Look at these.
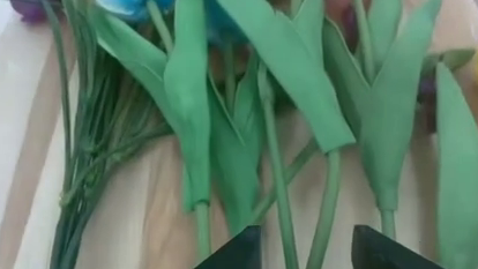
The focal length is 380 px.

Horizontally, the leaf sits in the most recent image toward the right.
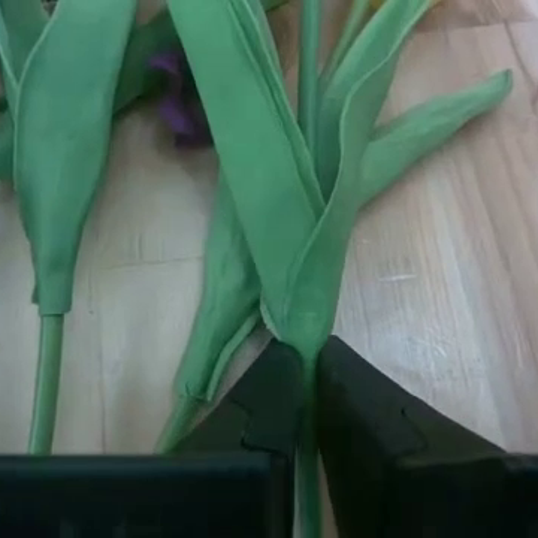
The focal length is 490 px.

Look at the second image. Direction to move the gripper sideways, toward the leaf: left.
